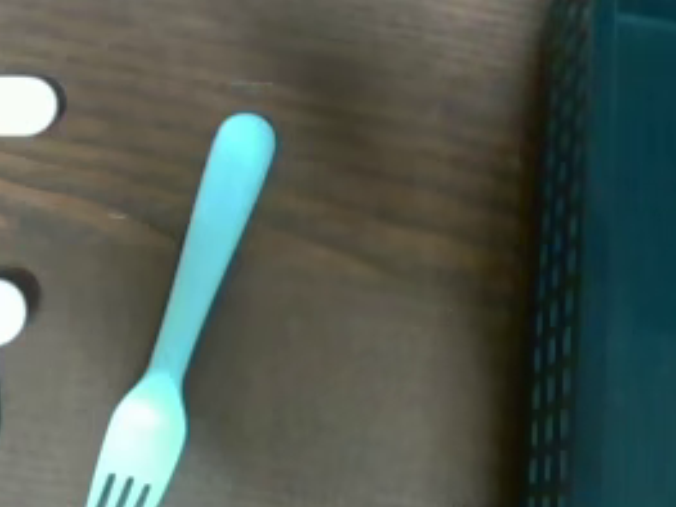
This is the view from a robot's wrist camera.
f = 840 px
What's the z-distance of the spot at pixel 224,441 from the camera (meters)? 0.281 meters
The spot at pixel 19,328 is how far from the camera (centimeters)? 28.3 centimeters
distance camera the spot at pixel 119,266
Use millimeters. 294 millimeters
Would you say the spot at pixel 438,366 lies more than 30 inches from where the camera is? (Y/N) N
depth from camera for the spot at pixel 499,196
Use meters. 0.322 meters
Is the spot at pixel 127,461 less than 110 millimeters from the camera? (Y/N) N
